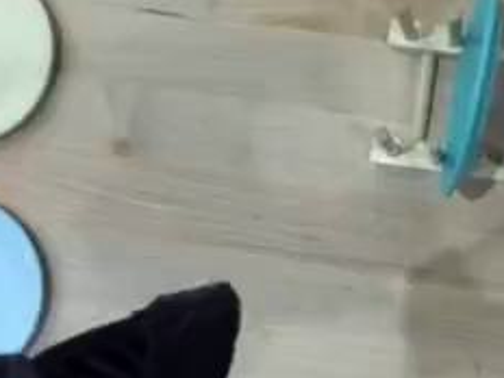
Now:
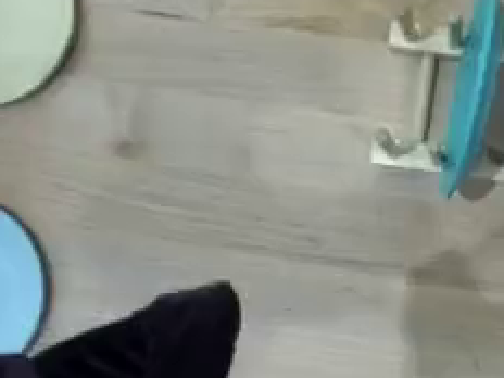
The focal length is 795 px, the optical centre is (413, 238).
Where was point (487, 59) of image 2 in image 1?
[487, 58]
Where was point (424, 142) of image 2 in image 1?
[424, 141]
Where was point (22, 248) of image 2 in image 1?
[22, 249]
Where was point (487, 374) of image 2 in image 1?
[487, 374]
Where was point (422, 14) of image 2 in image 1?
[422, 12]
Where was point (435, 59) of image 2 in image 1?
[435, 58]
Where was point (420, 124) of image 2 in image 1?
[419, 123]
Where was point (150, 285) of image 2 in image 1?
[150, 285]
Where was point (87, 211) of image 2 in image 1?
[87, 211]
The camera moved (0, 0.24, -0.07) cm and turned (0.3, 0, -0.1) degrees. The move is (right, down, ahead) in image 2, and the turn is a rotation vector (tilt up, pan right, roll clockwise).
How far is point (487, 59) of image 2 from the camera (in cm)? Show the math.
In image 1: (487, 58)
Lens distortion: small
Without the rotation = (487, 58) rotated by (-0.3, 0, 0.1) degrees = (487, 63)
Disparity in y = 63 - 59 = 4 px, too small to triangulate
Depth ≈ 35.3 cm
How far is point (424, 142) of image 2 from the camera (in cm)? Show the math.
In image 1: (424, 141)
Lens distortion: small
Without the rotation = (424, 141) rotated by (-0.3, 0, 0.1) degrees = (424, 145)
Disparity in y = 145 - 142 = 3 px, too small to triangulate
Depth ≈ 46.4 cm
